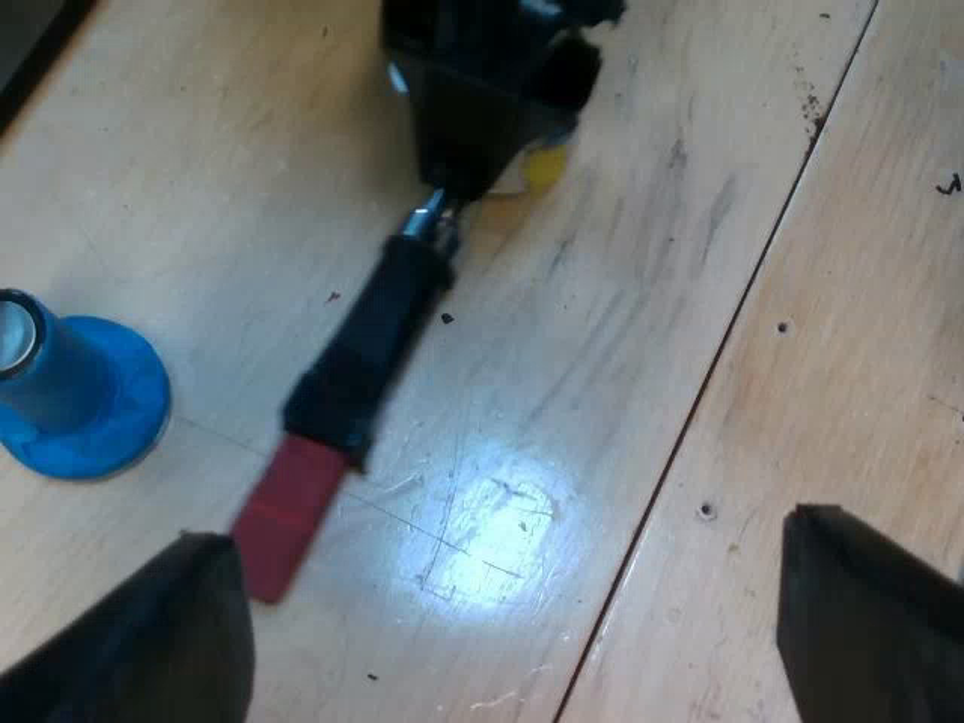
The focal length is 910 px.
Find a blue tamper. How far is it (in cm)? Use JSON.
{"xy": [76, 392], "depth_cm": 24.9}
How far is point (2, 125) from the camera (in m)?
0.308
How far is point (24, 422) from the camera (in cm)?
27.0
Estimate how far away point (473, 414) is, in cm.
30.1
